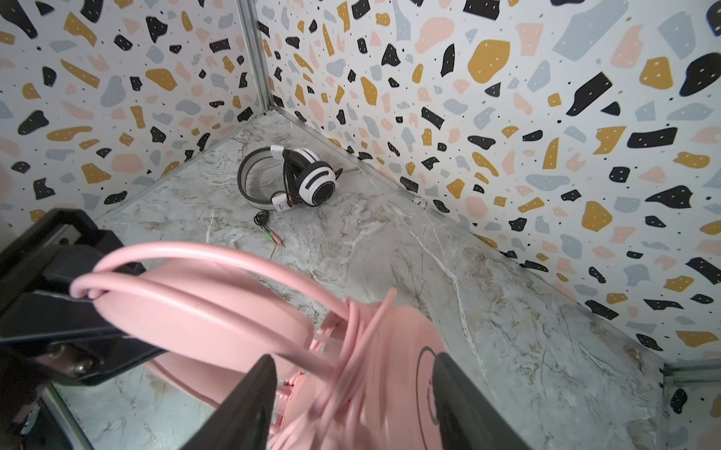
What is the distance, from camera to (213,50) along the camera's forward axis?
0.631 meters

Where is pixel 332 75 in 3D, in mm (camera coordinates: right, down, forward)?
(-55, -339, 617)

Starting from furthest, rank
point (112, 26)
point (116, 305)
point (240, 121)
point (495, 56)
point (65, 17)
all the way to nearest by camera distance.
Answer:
point (240, 121) > point (112, 26) > point (65, 17) > point (495, 56) > point (116, 305)

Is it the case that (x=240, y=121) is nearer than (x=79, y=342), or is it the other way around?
(x=79, y=342)

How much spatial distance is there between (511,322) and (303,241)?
1.556 feet

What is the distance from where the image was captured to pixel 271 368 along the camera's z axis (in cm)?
8.9

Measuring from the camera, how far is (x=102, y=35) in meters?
0.470

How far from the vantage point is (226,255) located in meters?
0.099

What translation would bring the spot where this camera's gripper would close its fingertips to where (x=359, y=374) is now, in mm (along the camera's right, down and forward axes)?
(3, 5, 4)

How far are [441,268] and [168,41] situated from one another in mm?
766

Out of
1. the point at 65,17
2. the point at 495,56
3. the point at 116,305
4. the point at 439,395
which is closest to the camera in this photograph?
the point at 439,395

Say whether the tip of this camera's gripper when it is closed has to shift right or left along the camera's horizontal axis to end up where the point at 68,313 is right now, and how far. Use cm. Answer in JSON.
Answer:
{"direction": "left", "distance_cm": 13.7}

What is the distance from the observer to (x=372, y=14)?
0.471 metres

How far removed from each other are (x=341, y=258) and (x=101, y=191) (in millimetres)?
587

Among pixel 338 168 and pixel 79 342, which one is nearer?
pixel 79 342

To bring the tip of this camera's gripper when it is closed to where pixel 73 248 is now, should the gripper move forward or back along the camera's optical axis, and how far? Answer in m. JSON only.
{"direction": "forward", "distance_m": 0.045}

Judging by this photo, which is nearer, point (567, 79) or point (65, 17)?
point (567, 79)

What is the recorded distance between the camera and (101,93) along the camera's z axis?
1.677 feet

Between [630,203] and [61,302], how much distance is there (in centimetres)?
65.8

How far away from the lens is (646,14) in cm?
29.0

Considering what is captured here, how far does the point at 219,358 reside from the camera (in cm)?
10.2

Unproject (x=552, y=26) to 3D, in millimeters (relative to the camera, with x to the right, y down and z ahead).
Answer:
(268, -250, 341)

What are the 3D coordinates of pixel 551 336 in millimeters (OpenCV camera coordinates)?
(404, 220, 520)

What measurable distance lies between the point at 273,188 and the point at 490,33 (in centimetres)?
52.4

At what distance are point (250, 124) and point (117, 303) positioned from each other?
0.743 meters

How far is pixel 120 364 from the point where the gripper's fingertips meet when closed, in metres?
0.147

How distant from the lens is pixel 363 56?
1.756ft
